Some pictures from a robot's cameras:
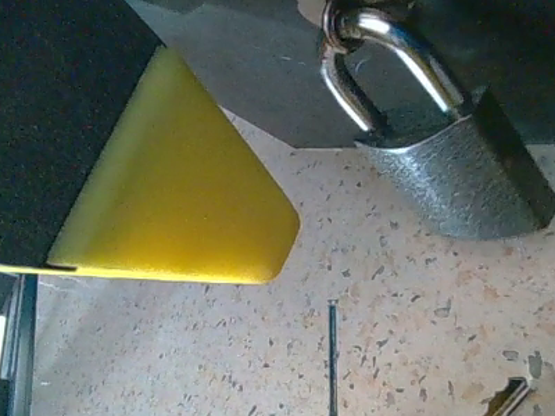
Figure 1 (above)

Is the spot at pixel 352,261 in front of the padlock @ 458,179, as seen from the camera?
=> No
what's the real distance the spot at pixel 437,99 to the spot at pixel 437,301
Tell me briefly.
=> It's about 5.2 centimeters.
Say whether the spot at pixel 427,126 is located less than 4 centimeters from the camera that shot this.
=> No
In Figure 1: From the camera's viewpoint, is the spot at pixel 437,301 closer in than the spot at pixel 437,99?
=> No
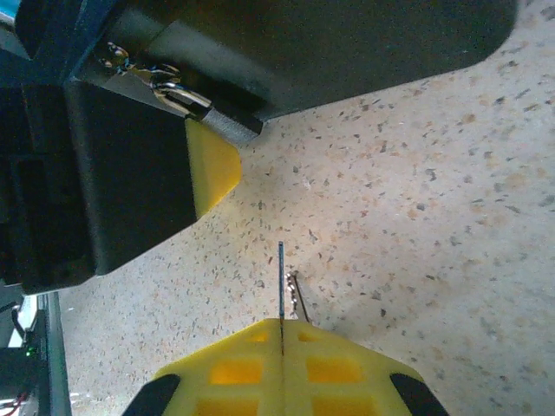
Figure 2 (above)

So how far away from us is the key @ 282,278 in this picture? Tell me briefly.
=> I'd estimate 14.1 centimeters.
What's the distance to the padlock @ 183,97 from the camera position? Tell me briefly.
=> That's 14.6 centimeters.
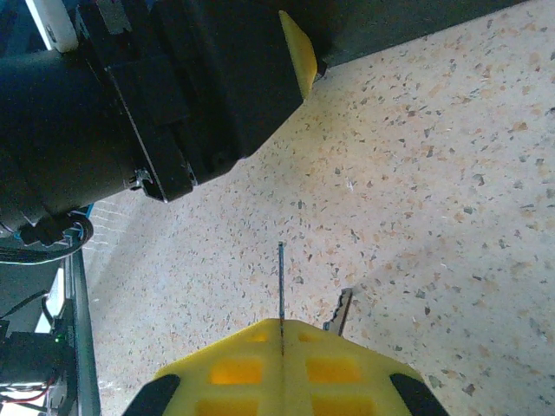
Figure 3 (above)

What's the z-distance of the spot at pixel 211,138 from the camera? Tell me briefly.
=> 13.3 centimeters.
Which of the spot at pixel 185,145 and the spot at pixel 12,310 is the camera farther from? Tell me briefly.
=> the spot at pixel 12,310
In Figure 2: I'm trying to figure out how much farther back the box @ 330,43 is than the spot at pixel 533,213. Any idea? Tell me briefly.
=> By about 2.4 centimeters.
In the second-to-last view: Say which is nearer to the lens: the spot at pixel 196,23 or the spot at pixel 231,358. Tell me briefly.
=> The spot at pixel 231,358 is nearer.
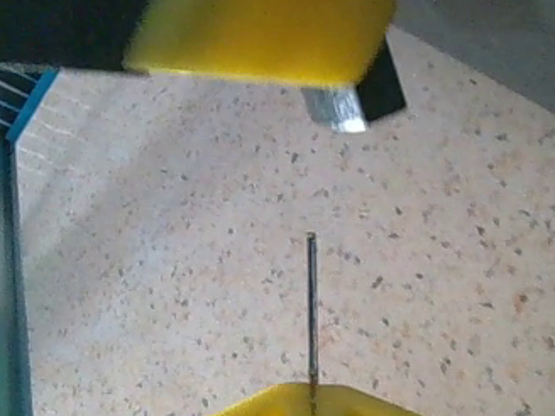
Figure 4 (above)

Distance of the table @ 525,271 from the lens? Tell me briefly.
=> The table @ 525,271 sits about 15.6 centimeters away.
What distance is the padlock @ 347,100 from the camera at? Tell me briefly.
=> Depth: 9.8 centimeters.
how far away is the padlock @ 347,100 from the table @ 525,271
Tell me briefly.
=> I'd say 8.2 centimeters.
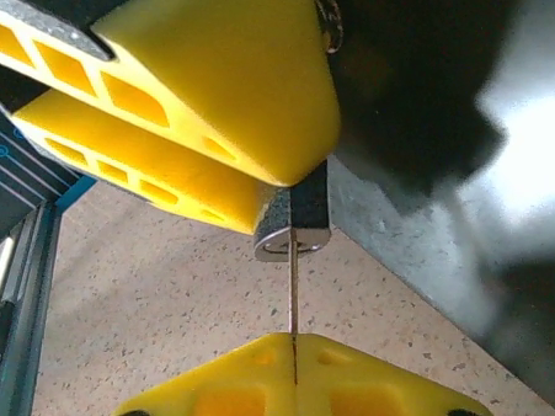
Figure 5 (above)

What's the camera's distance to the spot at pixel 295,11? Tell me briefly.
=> 7.2 centimeters from the camera.
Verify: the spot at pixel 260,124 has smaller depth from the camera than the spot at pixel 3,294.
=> Yes
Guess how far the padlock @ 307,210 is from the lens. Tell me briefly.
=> 8.5 centimeters or so.
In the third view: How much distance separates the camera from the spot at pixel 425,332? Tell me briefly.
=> About 10.9 centimeters.
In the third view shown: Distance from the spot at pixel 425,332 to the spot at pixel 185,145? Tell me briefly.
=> ~10.3 centimeters
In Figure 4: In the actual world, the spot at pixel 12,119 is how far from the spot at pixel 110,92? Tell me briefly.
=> I get 29.0 centimeters.
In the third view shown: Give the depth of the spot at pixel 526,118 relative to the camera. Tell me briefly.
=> Roughly 10.4 centimeters from the viewpoint.
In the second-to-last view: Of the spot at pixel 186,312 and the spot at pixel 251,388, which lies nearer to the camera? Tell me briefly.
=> Going with the spot at pixel 251,388.
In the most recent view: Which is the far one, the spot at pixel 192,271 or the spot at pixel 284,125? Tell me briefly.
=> The spot at pixel 192,271, it's more distant.
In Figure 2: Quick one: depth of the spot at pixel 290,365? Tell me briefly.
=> It's about 6.7 centimeters away.
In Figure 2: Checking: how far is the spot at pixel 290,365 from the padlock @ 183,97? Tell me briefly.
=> Just about 12.0 centimeters.
